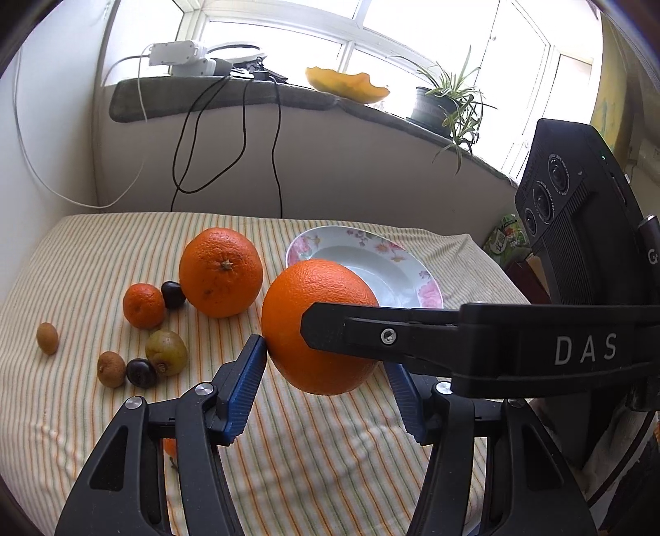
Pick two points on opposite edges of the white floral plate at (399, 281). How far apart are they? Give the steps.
True span: about 17.8 cm
Edge pixels: (297, 236), (441, 296)
Apparent span = sqrt((441 - 297)^2 + (296 - 236)^2) = 156 px
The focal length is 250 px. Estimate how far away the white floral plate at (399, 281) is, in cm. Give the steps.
Depth = focal length * true span / apparent span = 250 * 17.8 / 156 = 28.5 cm
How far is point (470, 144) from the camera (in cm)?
39.7
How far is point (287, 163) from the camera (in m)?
0.451
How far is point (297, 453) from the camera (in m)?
0.139
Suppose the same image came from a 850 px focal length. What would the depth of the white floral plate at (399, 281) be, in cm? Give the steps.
Depth = focal length * true span / apparent span = 850 * 17.8 / 156 = 97.0 cm
